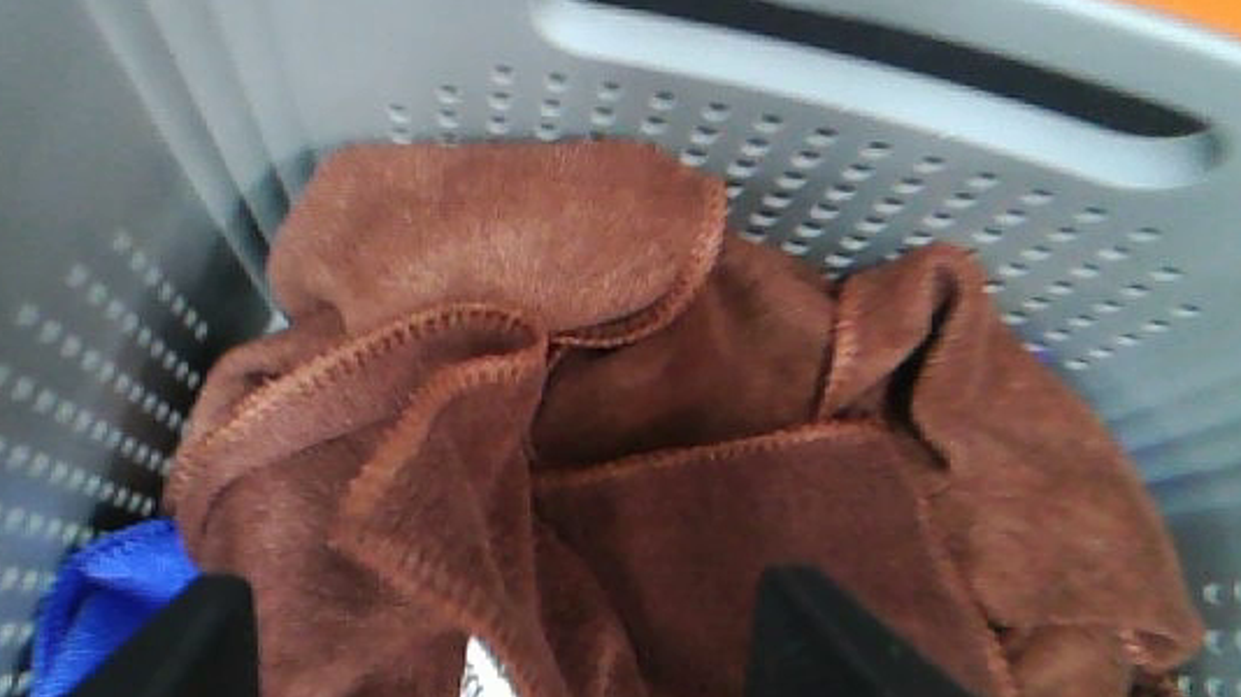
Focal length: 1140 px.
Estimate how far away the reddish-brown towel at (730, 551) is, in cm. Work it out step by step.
Real size ≈ 20.0 cm
Edges: (191, 551), (1172, 551)
Size in the image = 1172 - 191 = 981 px
Depth = focal length · real size / size in the image = 1140 · 20.0 / 981 = 23.2 cm
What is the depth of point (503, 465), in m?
0.210
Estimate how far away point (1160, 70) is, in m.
0.174
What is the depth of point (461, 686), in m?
0.212
